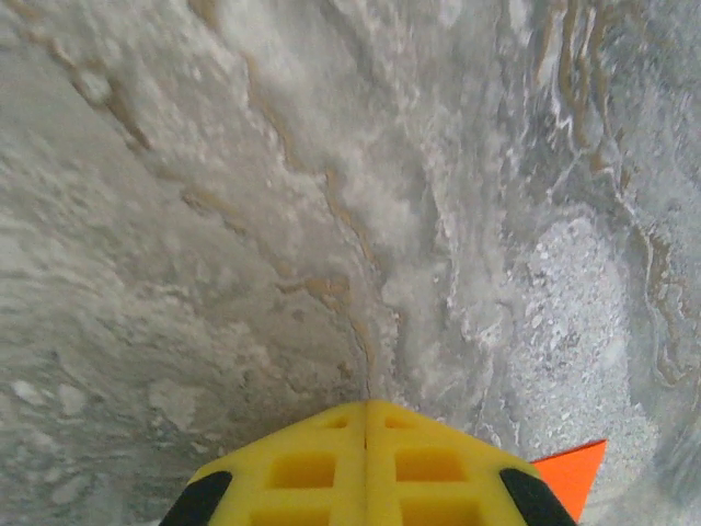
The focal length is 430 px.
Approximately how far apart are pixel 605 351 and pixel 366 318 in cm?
9.7

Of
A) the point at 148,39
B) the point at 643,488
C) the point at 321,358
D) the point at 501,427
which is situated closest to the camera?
the point at 148,39

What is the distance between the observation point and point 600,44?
0.325 feet

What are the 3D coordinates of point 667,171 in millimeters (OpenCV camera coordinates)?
(94, -28, 128)

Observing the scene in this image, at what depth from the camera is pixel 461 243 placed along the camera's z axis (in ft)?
0.32

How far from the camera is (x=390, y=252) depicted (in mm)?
88

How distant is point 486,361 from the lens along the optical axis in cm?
11.3

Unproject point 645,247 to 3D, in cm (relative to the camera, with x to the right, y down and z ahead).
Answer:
(9.2, -0.5, 13.5)

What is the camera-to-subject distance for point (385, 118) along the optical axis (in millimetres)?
78

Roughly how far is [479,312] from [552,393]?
51mm

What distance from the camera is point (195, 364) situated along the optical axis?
0.07m

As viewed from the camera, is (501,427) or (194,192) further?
(501,427)

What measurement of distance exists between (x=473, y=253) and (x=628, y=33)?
2.59 inches

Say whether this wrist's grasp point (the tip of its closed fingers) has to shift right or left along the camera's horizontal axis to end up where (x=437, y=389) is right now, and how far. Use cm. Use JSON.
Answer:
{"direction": "right", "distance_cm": 1.9}

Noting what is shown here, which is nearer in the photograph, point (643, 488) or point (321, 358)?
point (321, 358)

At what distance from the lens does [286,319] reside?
0.08 metres

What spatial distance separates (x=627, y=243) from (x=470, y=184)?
2.71 inches

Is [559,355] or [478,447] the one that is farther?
[559,355]

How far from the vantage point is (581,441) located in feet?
0.50

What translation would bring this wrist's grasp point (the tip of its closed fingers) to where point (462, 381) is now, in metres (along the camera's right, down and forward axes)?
(0.026, -0.004, 0.018)

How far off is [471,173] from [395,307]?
3.3 cm

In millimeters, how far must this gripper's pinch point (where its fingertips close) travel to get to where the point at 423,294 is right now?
31

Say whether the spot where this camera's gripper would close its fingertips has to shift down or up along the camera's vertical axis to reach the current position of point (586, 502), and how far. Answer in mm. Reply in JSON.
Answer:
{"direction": "down", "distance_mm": 60}

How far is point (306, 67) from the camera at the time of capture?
0.07 meters

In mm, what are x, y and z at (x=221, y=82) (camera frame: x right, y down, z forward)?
(-20, -27, 64)

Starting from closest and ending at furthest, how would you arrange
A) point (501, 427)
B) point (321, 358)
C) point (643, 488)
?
1. point (321, 358)
2. point (501, 427)
3. point (643, 488)

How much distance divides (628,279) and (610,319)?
0.54 inches
